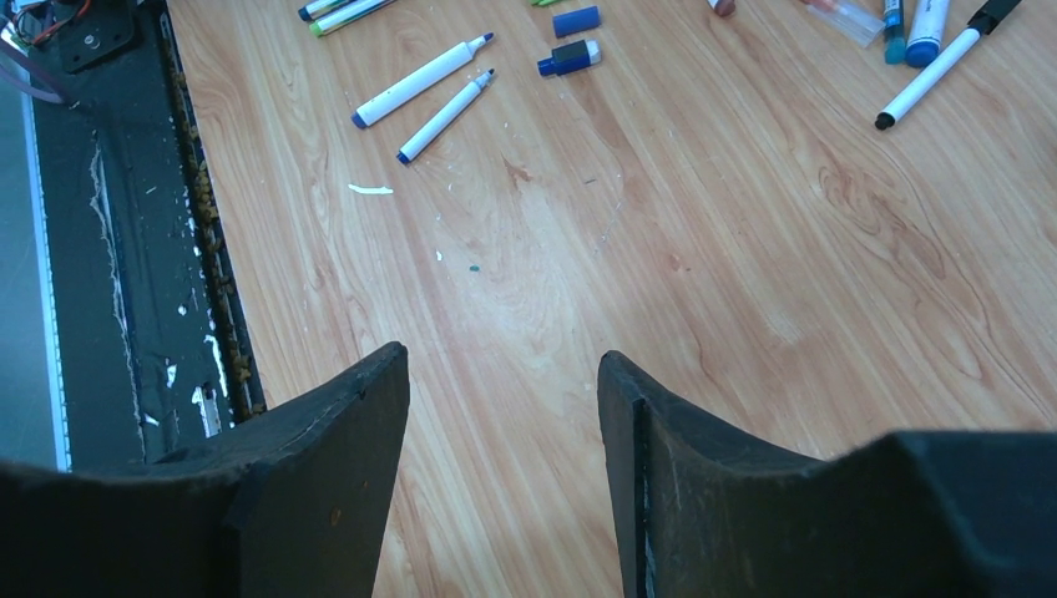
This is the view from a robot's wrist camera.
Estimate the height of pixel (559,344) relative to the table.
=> It's 0.0 cm up.
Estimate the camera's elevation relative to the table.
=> It's 29.8 cm up.
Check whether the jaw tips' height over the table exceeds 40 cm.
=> No
